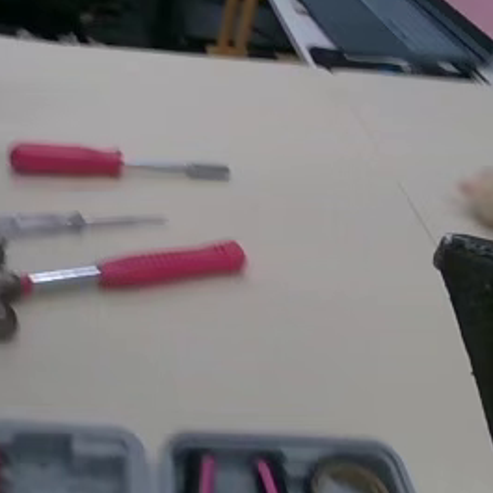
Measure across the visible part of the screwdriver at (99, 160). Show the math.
Real size ≈ 17.3 cm
Endpoints: (9, 157), (225, 166)
Size in pixels = √((225 - 9)² + (166 - 157)²) = 216 px
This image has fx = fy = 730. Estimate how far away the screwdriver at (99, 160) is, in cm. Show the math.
Distance from the camera = focal length · real size / size in pixels = 730 · 17.3 / 216 = 58.5 cm
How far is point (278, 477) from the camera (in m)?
0.34
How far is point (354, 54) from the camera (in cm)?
105.2
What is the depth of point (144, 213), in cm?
54.1
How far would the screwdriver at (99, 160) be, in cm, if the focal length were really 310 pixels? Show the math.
Distance from the camera = focal length · real size / size in pixels = 310 · 17.3 / 216 = 24.8 cm
